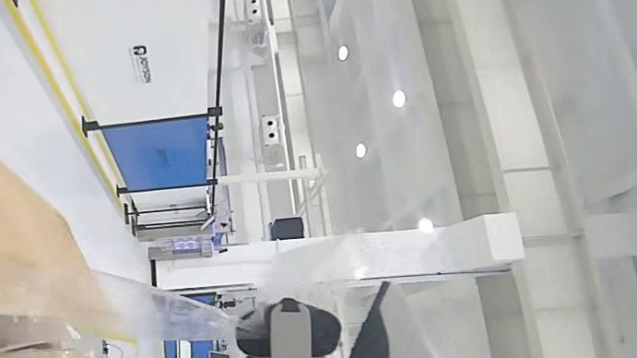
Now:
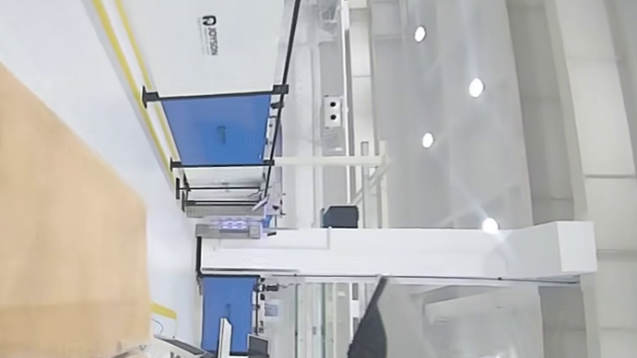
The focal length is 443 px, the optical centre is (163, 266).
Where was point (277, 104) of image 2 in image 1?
[214, 126]
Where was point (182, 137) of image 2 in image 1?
[126, 163]
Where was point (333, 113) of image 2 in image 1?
[271, 132]
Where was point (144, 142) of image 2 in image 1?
[88, 171]
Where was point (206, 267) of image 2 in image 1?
[162, 288]
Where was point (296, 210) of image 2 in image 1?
[245, 226]
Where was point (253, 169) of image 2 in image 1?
[198, 189]
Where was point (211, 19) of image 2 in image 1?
[141, 49]
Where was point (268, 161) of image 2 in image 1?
[211, 181]
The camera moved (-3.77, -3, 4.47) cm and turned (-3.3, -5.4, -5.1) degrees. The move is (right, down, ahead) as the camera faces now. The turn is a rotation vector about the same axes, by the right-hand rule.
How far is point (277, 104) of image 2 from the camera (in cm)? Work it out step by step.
Match in image 1: (214, 126)
Lens distortion: small
Corrected for the turn = (214, 126) rotated by (3.3, 5.4, 5.1) degrees = (272, 102)
Parallax in x = 272 − 277 = -5 px, too small to triangulate
Depth by eye ≈ 348.4 cm
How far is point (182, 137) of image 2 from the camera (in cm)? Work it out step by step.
Match in image 1: (126, 163)
Lens distortion: small
Corrected for the turn = (126, 163) rotated by (3.3, 5.4, 5.1) degrees = (178, 135)
Parallax in x = 178 − 182 = -4 px, too small to triangulate
Depth by eye ≈ 410.5 cm
